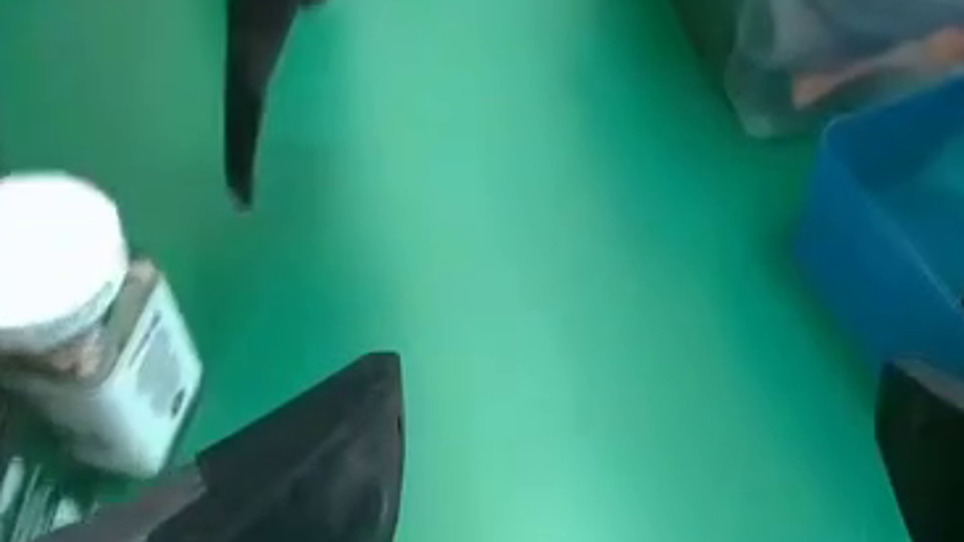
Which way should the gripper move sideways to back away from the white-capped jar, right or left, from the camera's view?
right
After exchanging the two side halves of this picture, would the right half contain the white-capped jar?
yes
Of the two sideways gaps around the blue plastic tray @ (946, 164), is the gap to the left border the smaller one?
no
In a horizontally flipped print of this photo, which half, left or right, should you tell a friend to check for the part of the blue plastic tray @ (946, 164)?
left
